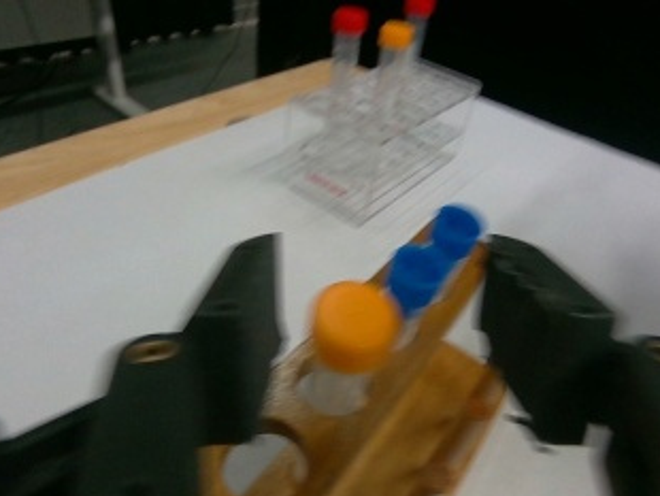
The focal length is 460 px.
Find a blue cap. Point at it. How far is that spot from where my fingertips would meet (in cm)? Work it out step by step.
Where the fingertips would meet: pixel (377, 286), depth ≈ 11.4 cm
Blue cap: pixel (418, 271), depth ≈ 13.1 cm
Ahead = object depth - fingertip depth = 13.1 - 11.4 = 1.7 cm
Right of the fingertips ≈ 1.3 cm
Down from the fingertips ≈ -0.3 cm
Distance = √(ahead² + right² + down²) = √(1.7² + 1.3² + (-0.3)²) = 2.2 cm
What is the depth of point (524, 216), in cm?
38.5
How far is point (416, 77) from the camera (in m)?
0.384
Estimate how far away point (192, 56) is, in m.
2.183
